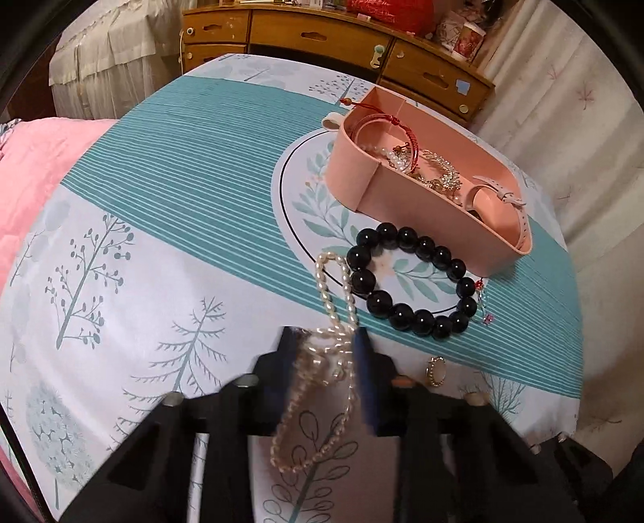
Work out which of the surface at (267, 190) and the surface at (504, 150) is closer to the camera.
The surface at (267, 190)
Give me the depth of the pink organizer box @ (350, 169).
146 millimetres
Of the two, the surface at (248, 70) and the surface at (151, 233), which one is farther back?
The surface at (248, 70)
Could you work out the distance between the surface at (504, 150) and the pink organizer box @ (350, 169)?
543 millimetres
